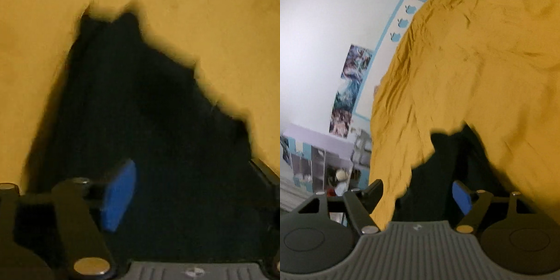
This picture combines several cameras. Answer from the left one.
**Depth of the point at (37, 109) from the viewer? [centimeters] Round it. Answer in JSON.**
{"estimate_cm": 24}

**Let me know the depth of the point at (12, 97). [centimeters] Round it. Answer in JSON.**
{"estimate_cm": 22}

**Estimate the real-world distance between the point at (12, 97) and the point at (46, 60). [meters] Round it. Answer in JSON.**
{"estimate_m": 0.05}

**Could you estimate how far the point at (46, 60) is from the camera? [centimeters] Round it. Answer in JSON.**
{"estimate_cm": 26}

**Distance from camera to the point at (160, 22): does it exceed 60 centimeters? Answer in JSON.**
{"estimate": false}

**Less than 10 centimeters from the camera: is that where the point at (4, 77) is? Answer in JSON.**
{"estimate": false}

